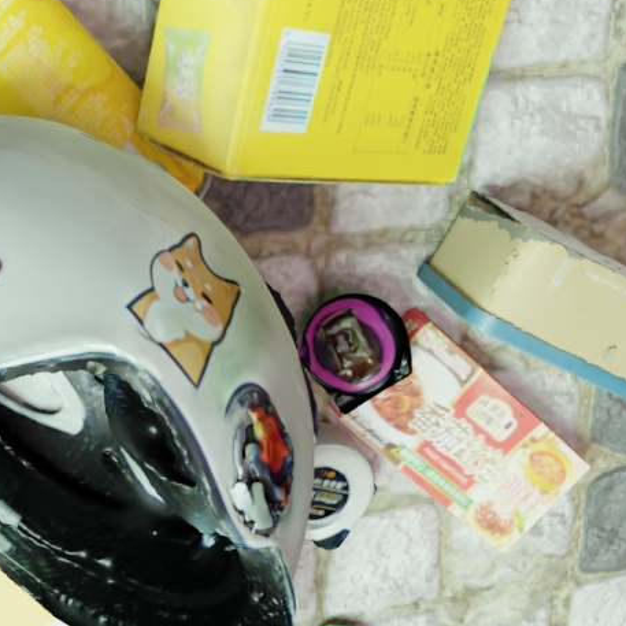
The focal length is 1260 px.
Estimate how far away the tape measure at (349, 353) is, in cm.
67.2
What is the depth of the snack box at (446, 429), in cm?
72.9
